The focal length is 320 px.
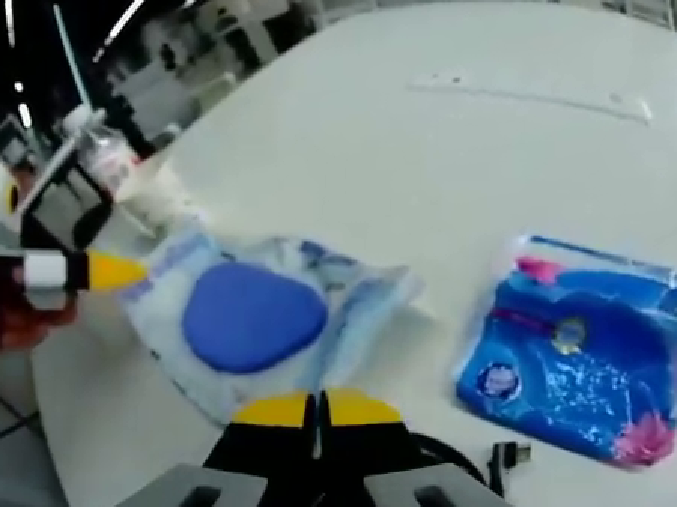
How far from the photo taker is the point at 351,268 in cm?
18.3

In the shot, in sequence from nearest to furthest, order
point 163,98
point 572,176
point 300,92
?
point 572,176 → point 300,92 → point 163,98

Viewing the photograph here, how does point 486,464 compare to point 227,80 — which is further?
point 227,80

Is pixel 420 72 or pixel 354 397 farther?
pixel 420 72

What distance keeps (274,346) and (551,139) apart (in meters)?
0.262

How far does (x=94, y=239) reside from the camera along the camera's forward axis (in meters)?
0.415

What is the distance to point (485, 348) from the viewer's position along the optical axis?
0.132m

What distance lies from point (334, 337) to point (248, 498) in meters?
0.103

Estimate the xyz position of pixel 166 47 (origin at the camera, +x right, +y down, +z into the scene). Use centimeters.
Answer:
(-216.1, -270.2, 305.5)

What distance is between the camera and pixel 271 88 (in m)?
0.529

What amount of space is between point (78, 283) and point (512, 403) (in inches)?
10.29

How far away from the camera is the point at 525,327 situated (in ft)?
0.420

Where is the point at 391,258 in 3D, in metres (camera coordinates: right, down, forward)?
(0.034, 0.003, 0.198)

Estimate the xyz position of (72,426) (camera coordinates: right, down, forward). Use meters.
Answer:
(-0.243, 0.167, 0.187)

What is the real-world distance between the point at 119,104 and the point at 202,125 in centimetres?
21.6

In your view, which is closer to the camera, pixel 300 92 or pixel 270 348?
pixel 270 348

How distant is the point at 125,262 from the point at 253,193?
14.7cm

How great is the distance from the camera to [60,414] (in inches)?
7.89

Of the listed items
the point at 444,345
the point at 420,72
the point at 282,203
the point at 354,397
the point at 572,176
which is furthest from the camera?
the point at 420,72

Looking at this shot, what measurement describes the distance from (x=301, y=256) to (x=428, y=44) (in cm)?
44.4

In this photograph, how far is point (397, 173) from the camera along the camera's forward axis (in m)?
0.247

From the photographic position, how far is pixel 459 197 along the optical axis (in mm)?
209

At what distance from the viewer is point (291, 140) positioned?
1.138 feet
